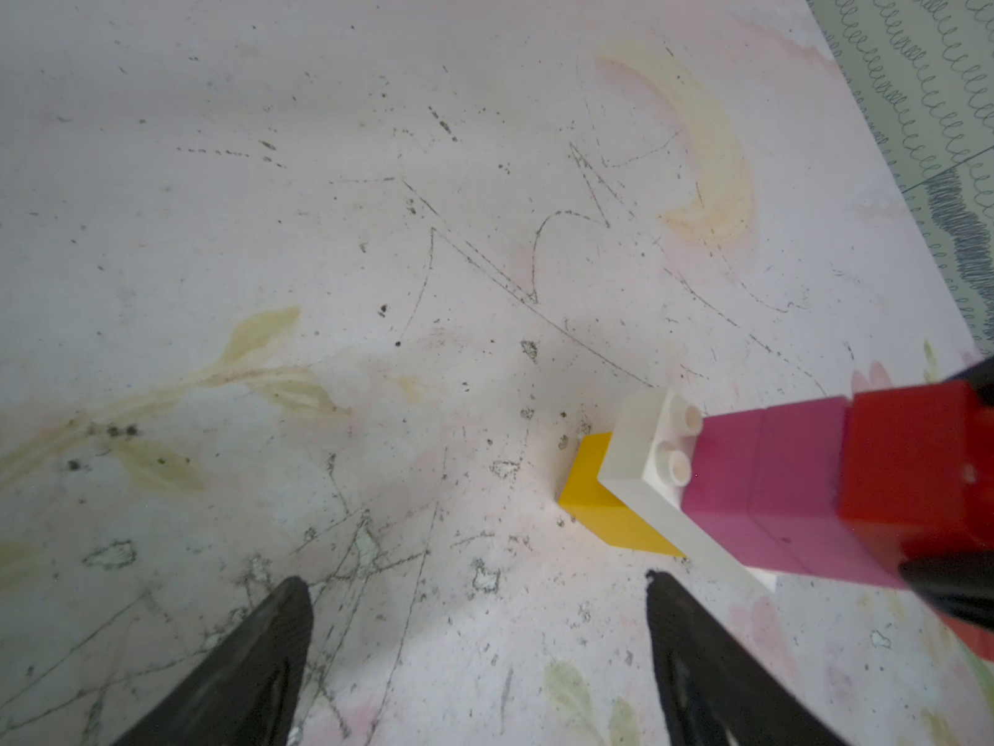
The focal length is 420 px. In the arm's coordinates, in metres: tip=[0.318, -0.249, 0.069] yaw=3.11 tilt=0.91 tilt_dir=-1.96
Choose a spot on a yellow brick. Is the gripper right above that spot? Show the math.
Yellow brick: pixel (588, 501)
Going straight down, the gripper lands at: (413, 578)
Offset right in the image ≈ 0.061 m
Offset up in the image ≈ 0.024 m
Image right, in the arm's axes = (cos(yaw), sin(yaw)) = (cos(3.11), sin(3.11)) = (-1.000, 0.032)
Image up, in the arm's axes = (-sin(yaw), cos(yaw)) = (-0.032, -1.000)
Move = offset right × image right + offset up × image up = 0.061 × (-1.000, 0.032) + 0.024 × (-0.032, -1.000) = (-0.062, -0.022) m
Target = tip + move = (0.318, -0.249) + (-0.062, -0.022) = (0.256, -0.271) m
Length of the move = √((-0.062)² + (-0.022)²) = 0.066 m
Lined up (within 0.02 m)? 0.066 ≥ 0.02, so no
